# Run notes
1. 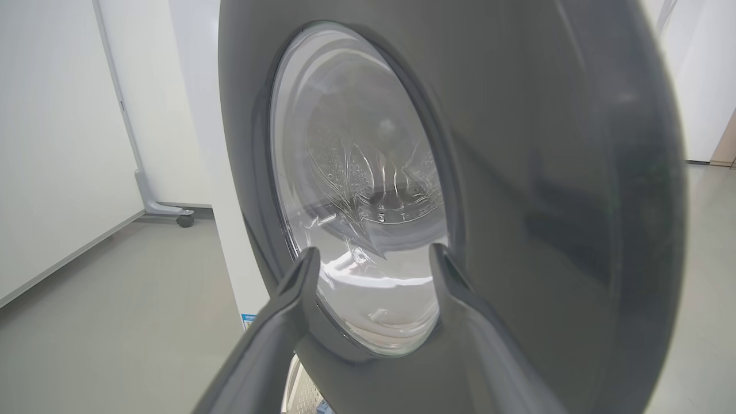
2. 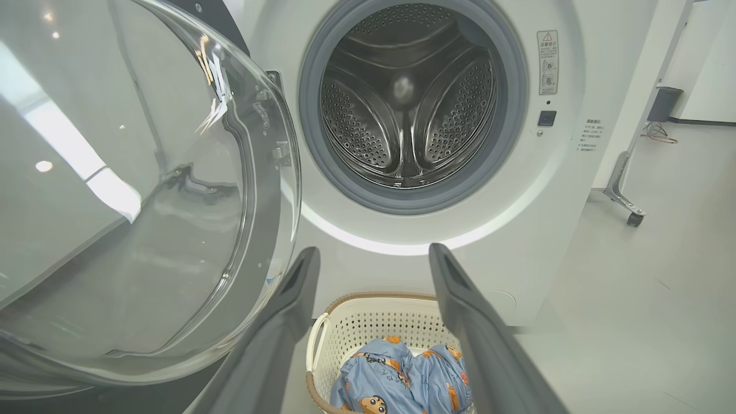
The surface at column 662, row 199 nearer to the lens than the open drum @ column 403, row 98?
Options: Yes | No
No
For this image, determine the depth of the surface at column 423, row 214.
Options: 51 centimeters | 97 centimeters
51 centimeters
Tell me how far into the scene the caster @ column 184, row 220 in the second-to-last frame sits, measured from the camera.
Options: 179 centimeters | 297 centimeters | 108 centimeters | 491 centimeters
108 centimeters
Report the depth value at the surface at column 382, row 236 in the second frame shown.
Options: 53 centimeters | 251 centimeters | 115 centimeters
53 centimeters
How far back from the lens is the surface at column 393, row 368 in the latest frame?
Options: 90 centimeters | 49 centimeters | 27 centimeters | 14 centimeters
49 centimeters
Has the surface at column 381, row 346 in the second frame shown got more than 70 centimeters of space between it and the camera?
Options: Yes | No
No
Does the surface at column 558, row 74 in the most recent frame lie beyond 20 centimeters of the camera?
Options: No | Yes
Yes
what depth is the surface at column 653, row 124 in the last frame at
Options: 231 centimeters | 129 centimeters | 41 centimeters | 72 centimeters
231 centimeters
